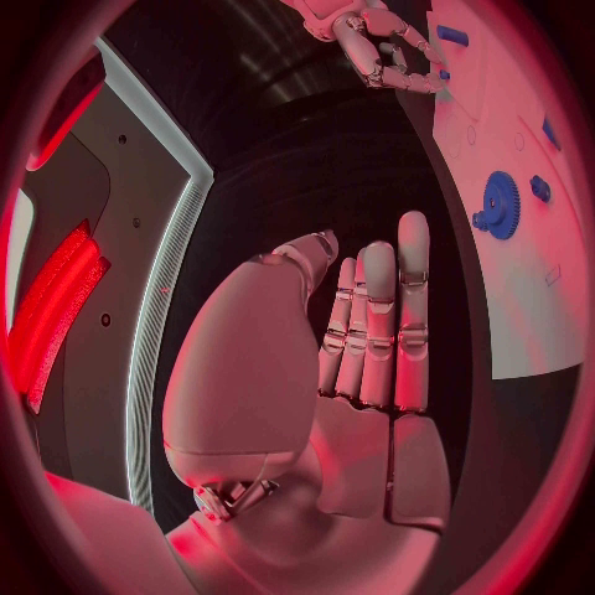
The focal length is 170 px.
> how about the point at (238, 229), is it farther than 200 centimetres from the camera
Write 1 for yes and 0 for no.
0
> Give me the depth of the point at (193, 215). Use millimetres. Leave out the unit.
1314
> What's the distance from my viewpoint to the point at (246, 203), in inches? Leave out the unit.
42.2
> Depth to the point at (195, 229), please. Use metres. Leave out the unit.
1.289
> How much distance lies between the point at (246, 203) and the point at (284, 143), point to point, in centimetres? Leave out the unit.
51.6
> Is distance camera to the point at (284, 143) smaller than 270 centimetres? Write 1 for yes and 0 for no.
1
